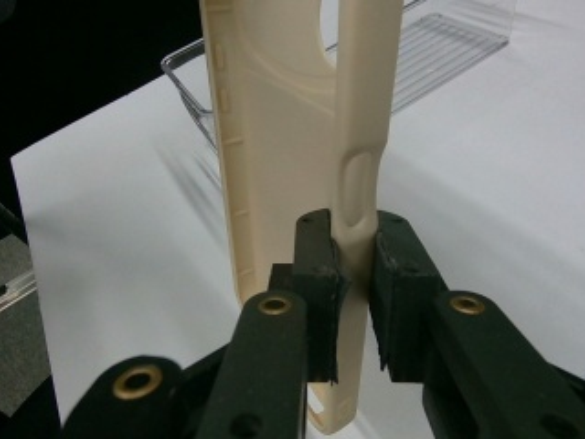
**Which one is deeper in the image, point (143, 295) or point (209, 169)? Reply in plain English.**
Farther: point (209, 169)

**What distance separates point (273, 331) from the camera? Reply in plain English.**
Around 6.3 centimeters.

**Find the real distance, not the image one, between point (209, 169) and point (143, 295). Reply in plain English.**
Best guess: 11.0 centimeters.

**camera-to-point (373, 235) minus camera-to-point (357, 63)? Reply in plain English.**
Approximately 2.7 centimeters.

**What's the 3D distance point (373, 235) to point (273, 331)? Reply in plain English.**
I get 3.5 centimeters.

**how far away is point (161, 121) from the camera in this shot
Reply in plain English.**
37.7 centimeters from the camera.

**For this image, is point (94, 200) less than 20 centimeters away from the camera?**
no

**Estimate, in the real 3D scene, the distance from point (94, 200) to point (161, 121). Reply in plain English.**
It's about 9.9 centimeters.

